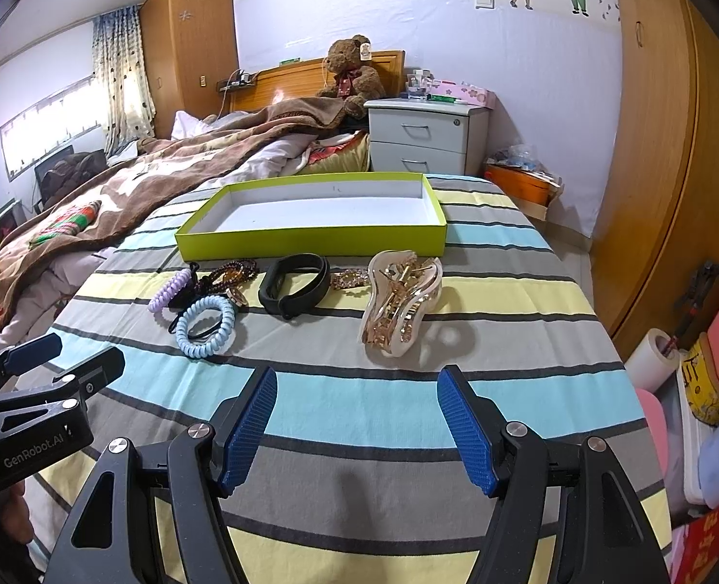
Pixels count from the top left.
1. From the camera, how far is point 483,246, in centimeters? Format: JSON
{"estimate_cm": 28.3}
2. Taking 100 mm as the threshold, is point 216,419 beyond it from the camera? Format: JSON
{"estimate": false}
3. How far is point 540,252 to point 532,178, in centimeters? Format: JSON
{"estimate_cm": 98.9}
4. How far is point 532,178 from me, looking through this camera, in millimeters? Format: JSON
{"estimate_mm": 1006}
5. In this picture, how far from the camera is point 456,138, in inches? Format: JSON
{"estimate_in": 34.8}
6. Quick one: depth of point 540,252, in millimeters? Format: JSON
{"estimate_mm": 274}
